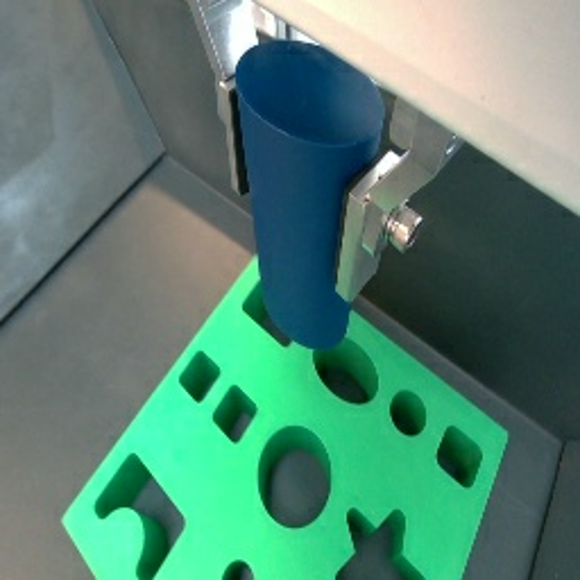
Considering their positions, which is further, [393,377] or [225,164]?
[225,164]

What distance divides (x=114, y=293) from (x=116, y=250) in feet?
0.152

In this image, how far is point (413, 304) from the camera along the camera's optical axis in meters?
0.332

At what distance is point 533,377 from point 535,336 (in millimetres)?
31

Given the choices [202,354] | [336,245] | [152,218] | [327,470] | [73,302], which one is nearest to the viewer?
[336,245]

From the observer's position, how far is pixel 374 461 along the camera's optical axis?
0.251 meters

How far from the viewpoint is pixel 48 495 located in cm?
30.5

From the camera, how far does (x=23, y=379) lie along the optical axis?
35.3cm

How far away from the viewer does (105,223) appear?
434 millimetres

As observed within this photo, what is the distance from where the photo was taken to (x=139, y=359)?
354 millimetres

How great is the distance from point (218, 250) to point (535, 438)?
13.11 inches

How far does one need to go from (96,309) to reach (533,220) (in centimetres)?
40.4

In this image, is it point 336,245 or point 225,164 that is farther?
point 225,164

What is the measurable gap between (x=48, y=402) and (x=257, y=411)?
22.0 centimetres

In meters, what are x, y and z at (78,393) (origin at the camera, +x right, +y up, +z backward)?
(-0.201, -0.076, -0.343)

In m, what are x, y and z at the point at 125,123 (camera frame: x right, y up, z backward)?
(-0.203, 0.161, -0.452)

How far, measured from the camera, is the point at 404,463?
24.9 cm

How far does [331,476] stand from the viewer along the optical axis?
0.816 feet

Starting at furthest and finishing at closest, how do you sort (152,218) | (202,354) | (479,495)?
(152,218)
(202,354)
(479,495)

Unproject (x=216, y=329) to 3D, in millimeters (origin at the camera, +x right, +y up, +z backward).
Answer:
(-58, -26, -304)

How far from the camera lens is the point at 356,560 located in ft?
0.879

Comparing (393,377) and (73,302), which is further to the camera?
(73,302)

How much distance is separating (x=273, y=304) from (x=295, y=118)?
2.87 inches
